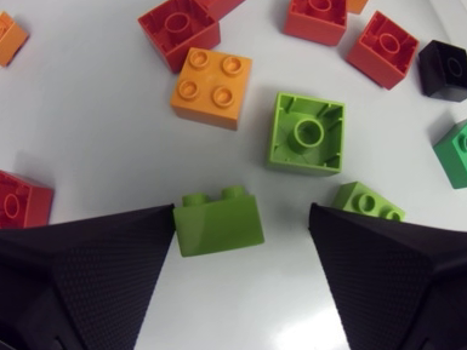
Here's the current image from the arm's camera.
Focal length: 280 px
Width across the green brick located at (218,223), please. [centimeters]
Around 2.0 centimeters across.

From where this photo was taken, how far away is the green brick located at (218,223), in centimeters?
9.7 centimeters, roughly.

